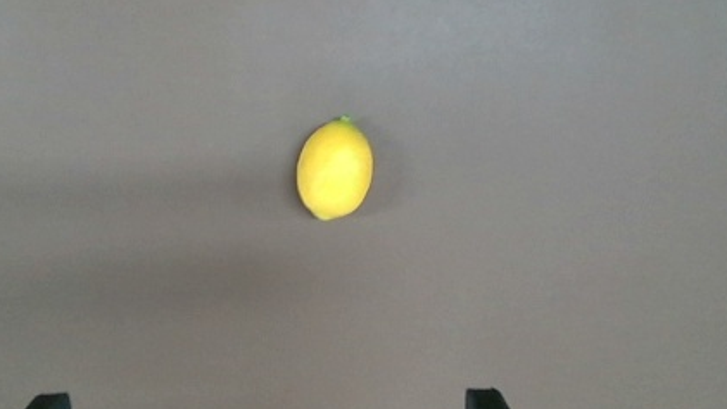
Input: Am I right that the lemon at (335,159) is wider than 8 cm? Return a boolean.
Output: False
